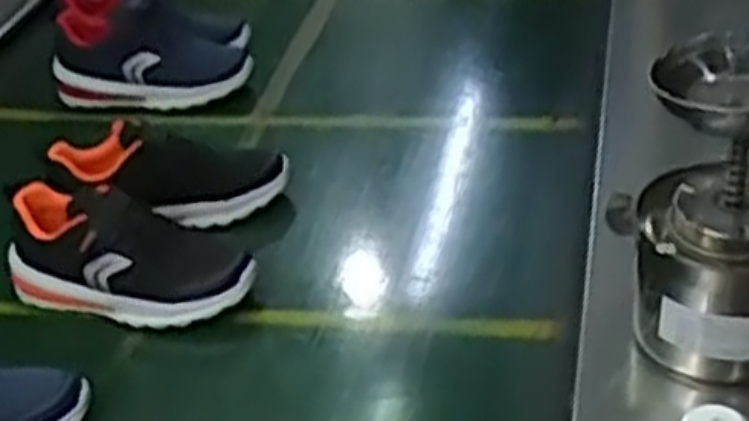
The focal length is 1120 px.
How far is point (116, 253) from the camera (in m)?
0.96
